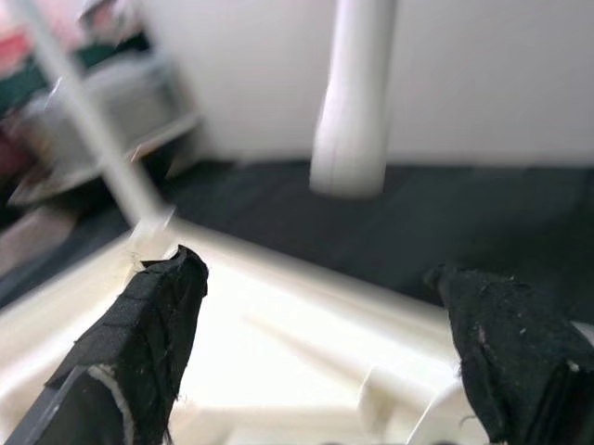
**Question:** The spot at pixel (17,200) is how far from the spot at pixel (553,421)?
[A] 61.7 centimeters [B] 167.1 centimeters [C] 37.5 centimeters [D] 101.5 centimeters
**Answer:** D

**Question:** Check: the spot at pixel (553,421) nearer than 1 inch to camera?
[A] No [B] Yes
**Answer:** A

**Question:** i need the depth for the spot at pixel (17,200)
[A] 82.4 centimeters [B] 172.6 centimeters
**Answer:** A

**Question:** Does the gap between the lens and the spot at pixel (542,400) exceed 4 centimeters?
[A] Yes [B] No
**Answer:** A

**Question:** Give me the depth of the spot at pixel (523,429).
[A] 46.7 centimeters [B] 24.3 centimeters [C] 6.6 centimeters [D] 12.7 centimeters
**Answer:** C

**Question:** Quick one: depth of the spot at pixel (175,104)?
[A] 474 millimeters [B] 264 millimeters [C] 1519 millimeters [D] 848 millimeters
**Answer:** D

